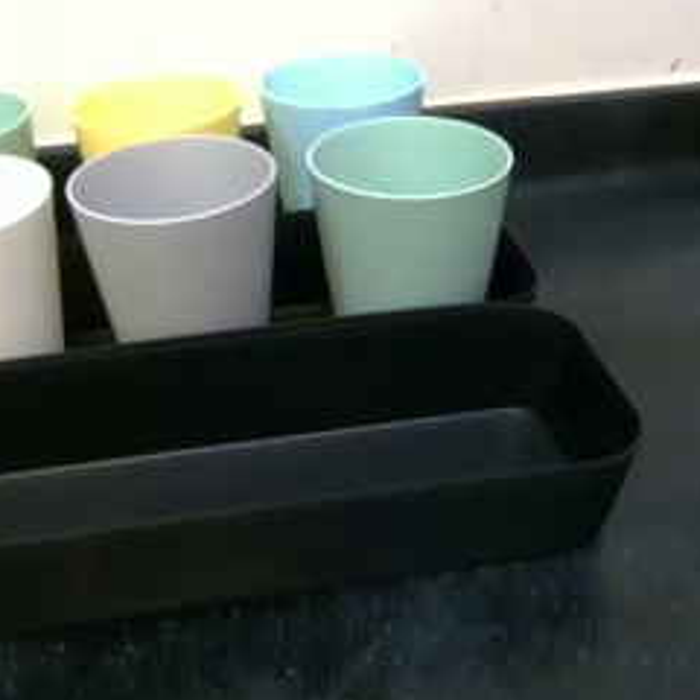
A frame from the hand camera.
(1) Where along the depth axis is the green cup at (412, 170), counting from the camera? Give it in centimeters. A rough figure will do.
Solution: 38 cm
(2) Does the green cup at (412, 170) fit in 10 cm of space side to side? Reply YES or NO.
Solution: YES
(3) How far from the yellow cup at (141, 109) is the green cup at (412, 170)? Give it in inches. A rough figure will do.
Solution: 5 in
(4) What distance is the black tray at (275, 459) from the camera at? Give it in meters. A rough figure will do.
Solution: 0.34 m
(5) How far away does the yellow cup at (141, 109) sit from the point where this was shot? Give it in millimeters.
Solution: 428 mm
